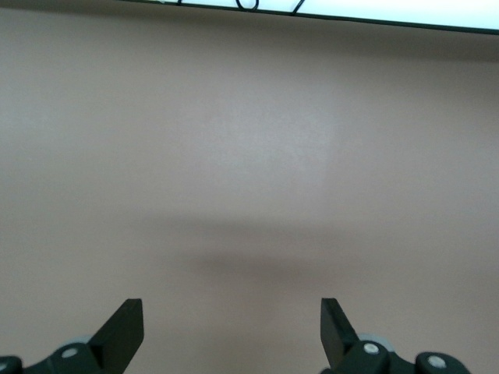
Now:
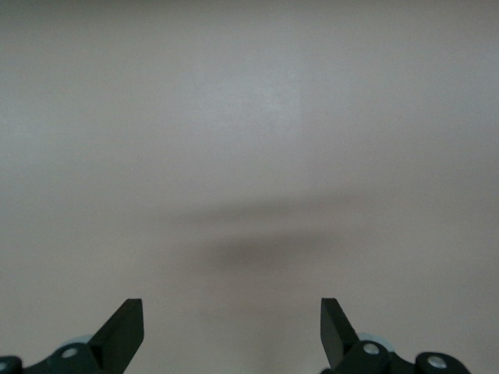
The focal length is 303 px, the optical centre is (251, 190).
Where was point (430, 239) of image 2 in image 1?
[430, 327]
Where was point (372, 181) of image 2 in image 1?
[382, 257]
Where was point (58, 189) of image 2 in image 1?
[71, 202]
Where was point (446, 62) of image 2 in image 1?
[472, 159]
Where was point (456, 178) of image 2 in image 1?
[465, 271]
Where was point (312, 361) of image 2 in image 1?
out of view
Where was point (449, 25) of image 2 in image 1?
[479, 126]
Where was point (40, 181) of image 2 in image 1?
[55, 191]
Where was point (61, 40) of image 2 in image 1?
[111, 64]
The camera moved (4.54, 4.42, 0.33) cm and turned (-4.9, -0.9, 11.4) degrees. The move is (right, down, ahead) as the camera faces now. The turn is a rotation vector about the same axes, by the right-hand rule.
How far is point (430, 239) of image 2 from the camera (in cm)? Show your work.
Same point in image 1: (430, 327)
Lens distortion: small
Corrected for the turn = (430, 327) rotated by (4.9, 0.9, -11.4) degrees = (452, 261)
Parallax in x = 452 - 430 = 22 px
Pixels from centre = 452 - 251 = 201 px
Depth = (focal length * move right - pixels from centre * move ahead) / parallax = (303 * 4.54 - 201 * 0.33) / 22 = (1375.62 - 66.33) / 22 = 1309.29 / 22 = 59.5 cm
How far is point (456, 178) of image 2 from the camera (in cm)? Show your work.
Same point in image 1: (465, 271)
Lens distortion: small
Corrected for the turn = (465, 271) rotated by (4.9, 0.9, -11.4) degrees = (479, 201)
Parallax in x = 479 - 456 = 23 px
Pixels from centre = 479 - 251 = 228 px
Depth = (focal length * move right - pixels from centre * move ahead) / parallax = (303 * 4.54 - 228 * 0.33) / 23 = (1375.62 - 75.24) / 23 = 1300.38 / 23 = 56.5 cm
